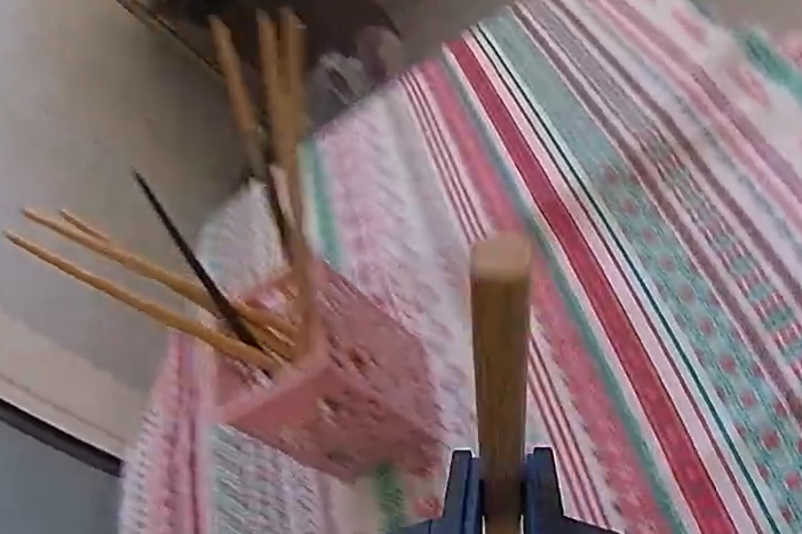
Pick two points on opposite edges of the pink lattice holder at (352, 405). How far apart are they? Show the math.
True span ≈ 9.1 cm
Edge pixels: (287, 453), (400, 325)
Apparent span = √((400 − 287)² + (453 − 325)²) = 171 px
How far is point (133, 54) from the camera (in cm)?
92.0
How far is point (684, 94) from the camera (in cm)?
39.0
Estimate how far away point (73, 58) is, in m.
0.795
